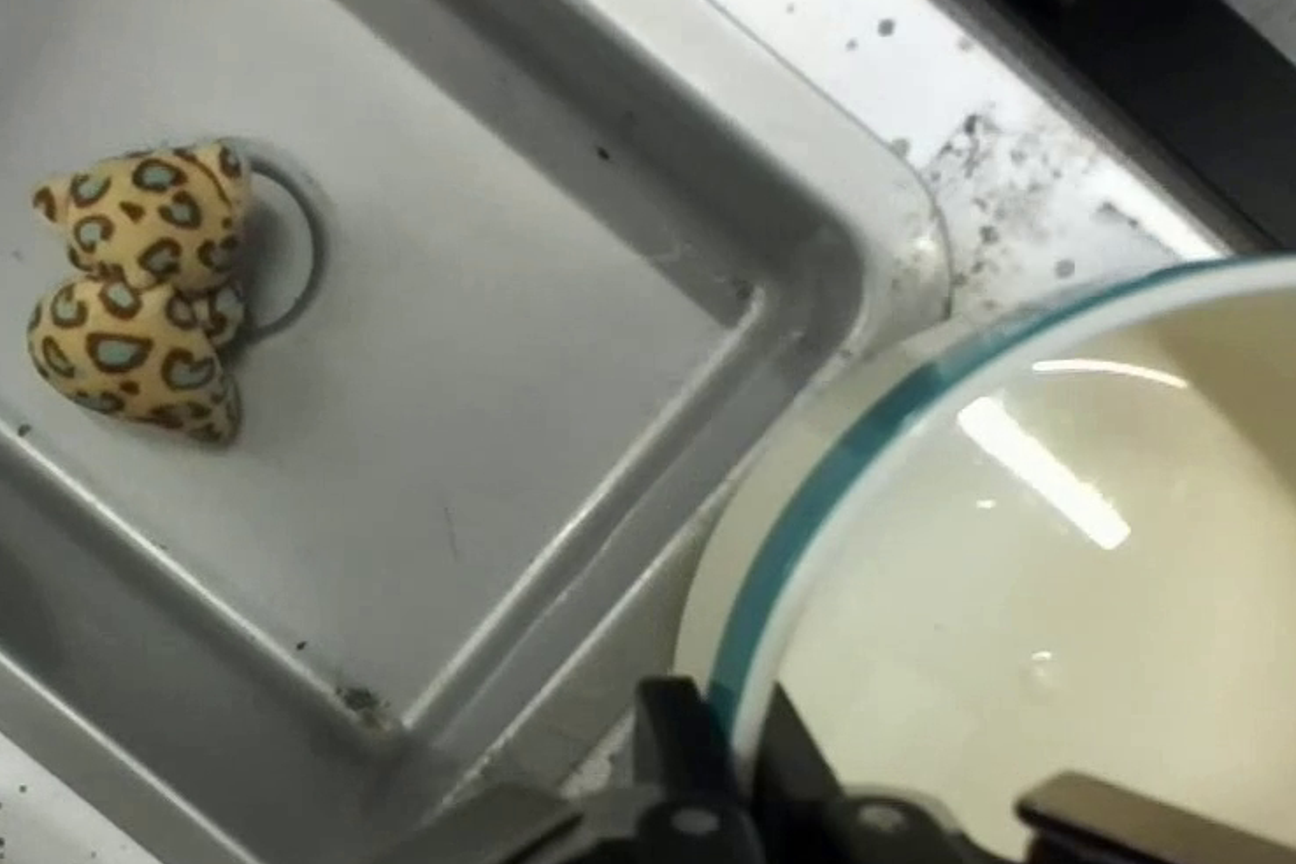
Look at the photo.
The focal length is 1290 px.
### Compared to the leopard-print toy, does the pot near (1163,604) lie to the left or the right in this wrist-camera image?
right

### Which vertical direction in the frame gets the leopard-print toy over to the pot near (1163,604)?
down

### So the gripper opens to 0.06 metres. Is the leopard-print toy too wide for it? Return a boolean.
False

